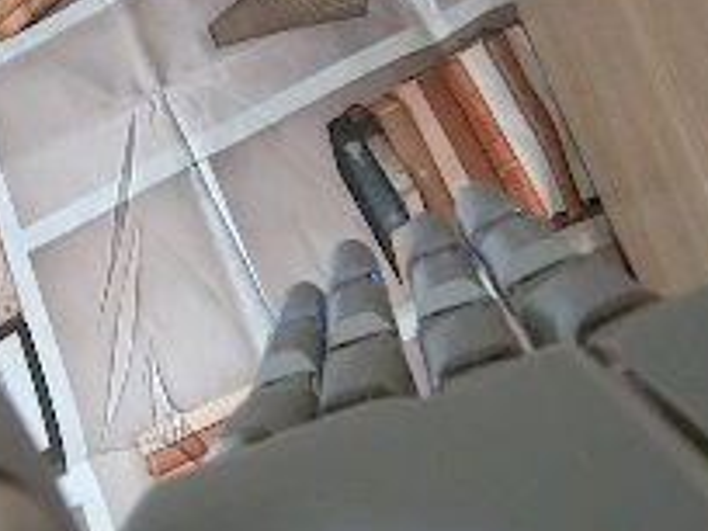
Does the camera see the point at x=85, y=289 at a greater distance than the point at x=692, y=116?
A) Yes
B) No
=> A
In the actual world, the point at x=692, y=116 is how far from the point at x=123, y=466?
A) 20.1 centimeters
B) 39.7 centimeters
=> B
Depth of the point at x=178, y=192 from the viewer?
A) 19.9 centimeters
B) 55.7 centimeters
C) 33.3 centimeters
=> B
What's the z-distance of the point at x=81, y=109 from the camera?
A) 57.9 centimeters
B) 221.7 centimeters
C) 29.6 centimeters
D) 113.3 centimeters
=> A
